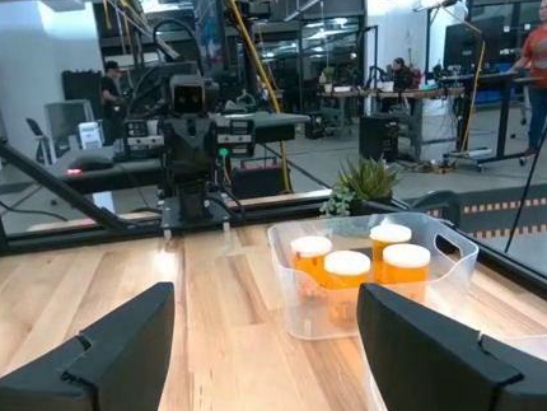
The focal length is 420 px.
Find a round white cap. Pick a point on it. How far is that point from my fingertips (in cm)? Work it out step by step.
Where the fingertips would meet: pixel (275, 299), depth ≈ 10.9 cm
Round white cap: pixel (313, 246), depth ≈ 46.4 cm
Ahead = object depth - fingertip depth = 46.4 - 10.9 = 35.5 cm
Right of the fingertips ≈ 7.7 cm
Down from the fingertips ≈ 0.1 cm
Distance = √(ahead² + right² + down²) = √(35.5² + 7.7² + 0.1²) = 36.3 cm
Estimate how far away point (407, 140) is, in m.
4.595
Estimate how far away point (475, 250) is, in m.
0.397
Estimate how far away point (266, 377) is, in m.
0.369
